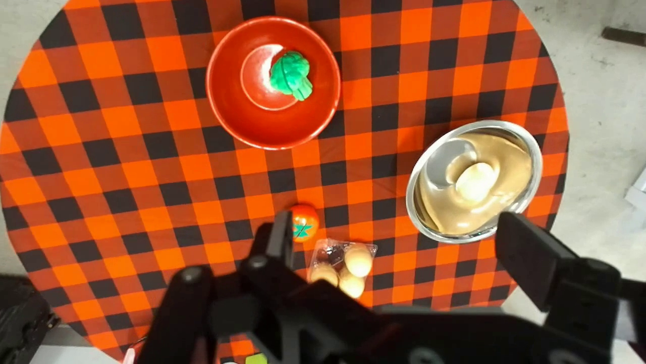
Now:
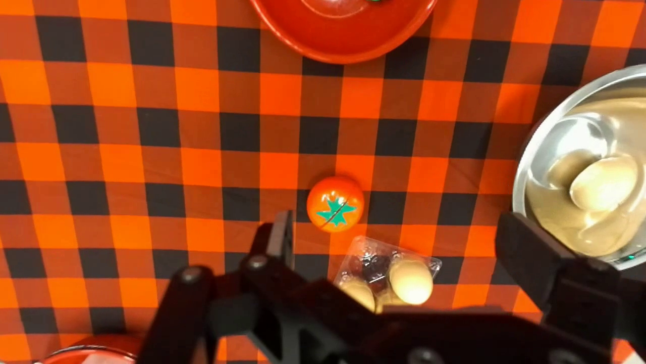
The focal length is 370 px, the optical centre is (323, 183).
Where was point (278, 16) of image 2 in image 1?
[241, 125]
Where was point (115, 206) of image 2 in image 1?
[156, 245]
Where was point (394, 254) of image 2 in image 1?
[345, 246]
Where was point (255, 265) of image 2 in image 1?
on the gripper
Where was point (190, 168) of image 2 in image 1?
[200, 214]
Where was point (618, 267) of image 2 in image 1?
[490, 232]
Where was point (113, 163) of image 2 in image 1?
[150, 219]
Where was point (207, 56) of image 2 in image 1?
[199, 146]
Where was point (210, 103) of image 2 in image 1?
[206, 174]
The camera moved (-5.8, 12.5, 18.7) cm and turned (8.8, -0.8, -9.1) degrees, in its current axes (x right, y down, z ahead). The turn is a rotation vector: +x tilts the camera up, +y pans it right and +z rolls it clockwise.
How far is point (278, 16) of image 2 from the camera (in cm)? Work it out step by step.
In image 1: (241, 125)
Lens distortion: small
Without the rotation = (241, 125) rotated by (-8.8, 0.8, 9.1) degrees = (253, 171)
Shift in y = 171 - 16 = 155 px
Pixels from centre = 171 - 183 = -12 px
Depth = (focal length × move down - pixels from centre × move ahead) / shift = (370 × 12.5 - (-12) × 18.7) / 155 = (4625 - (-224.4)) / 155 = 4849.4 / 155 = 31.3 cm
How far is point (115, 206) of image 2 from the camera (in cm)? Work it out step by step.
In image 1: (156, 245)
Lens distortion: small
Without the rotation = (156, 245) rotated by (-8.8, 0.8, 9.1) degrees = (144, 277)
Shift in y = 277 - 206 = 71 px
Pixels from centre = 277 - 183 = 94 px
Depth = (focal length × move down - pixels from centre × move ahead) / shift = (370 × 12.5 - 94 × 18.7) / 71 = (4625 - 1757.8) / 71 = 2867.2 / 71 = 40.4 cm
